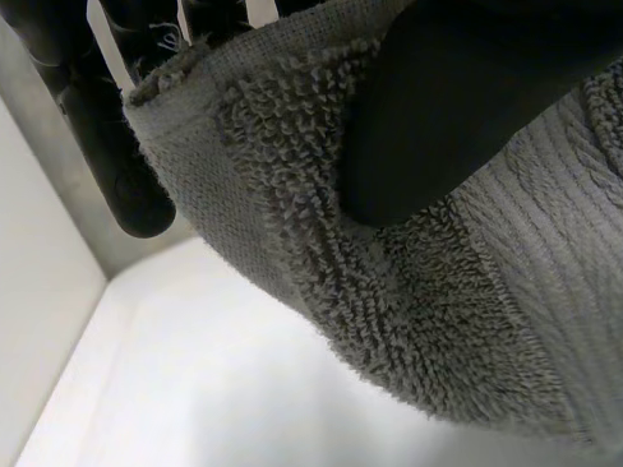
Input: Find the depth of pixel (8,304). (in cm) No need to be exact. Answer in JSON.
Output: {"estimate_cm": 45}
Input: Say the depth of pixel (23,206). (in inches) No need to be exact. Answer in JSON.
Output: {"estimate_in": 22}
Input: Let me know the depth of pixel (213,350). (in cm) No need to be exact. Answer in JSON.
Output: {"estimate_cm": 41}
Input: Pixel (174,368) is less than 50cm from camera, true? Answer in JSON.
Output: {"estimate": true}
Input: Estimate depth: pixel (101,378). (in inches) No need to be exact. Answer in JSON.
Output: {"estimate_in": 17}
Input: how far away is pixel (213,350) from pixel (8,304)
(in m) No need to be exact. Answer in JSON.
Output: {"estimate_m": 0.21}
